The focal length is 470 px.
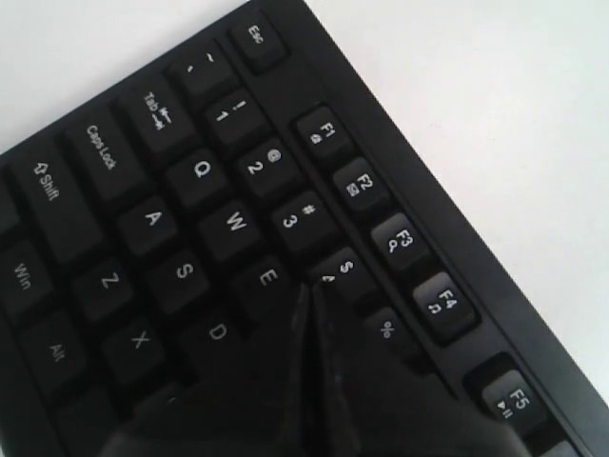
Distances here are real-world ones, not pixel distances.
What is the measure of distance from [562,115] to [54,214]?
0.164 metres

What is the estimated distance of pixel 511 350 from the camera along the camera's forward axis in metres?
0.122

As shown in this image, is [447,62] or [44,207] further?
[447,62]

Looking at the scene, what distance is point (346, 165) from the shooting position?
0.441 ft

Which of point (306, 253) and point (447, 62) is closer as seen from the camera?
point (306, 253)

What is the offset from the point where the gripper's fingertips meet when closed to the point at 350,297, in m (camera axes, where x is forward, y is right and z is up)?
(0.006, 0.011, 0.010)

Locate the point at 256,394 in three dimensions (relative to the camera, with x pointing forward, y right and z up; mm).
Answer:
(65, -7, -26)

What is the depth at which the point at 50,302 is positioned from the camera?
0.438 feet

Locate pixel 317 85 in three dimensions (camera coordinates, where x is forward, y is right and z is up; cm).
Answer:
(14.4, 0.4, 3.8)

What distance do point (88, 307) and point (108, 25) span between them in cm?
10.5

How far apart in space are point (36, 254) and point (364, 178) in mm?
97

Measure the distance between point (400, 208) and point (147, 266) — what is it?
73 millimetres

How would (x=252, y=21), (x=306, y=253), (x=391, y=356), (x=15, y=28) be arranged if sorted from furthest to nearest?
(x=15, y=28), (x=252, y=21), (x=306, y=253), (x=391, y=356)

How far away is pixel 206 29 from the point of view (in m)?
0.155

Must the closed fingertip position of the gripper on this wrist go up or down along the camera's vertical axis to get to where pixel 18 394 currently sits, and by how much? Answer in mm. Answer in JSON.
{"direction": "down", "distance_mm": 18}

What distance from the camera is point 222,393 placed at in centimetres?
6.6

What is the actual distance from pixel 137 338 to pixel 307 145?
7.2cm

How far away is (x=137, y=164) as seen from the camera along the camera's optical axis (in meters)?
0.139

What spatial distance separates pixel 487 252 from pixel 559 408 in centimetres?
4.2

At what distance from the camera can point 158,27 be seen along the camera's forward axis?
0.172 meters

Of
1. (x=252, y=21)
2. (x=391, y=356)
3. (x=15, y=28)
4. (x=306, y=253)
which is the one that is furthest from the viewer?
(x=15, y=28)

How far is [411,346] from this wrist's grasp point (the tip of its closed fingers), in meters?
0.027

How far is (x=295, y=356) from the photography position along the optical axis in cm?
8.0

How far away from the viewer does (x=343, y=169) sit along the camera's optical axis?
0.439ft

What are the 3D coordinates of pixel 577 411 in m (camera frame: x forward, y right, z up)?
(0.118, 0.068, -0.051)

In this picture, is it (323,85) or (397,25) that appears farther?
(397,25)

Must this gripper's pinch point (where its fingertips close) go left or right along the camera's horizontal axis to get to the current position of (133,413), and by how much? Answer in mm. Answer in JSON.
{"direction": "left", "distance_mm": 46}
